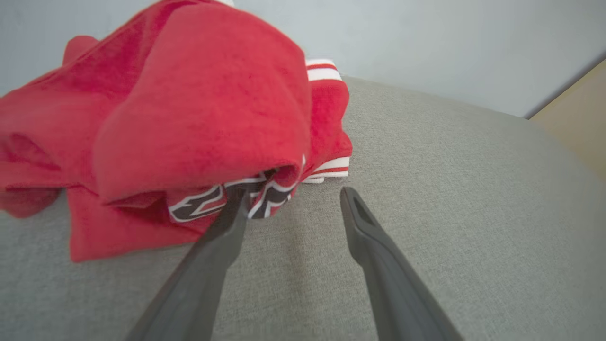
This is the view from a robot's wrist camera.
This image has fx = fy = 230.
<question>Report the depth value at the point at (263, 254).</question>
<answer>About 4.3 inches.</answer>
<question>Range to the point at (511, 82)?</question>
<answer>About 19.0 inches.</answer>
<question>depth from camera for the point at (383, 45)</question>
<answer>About 16.1 inches.</answer>
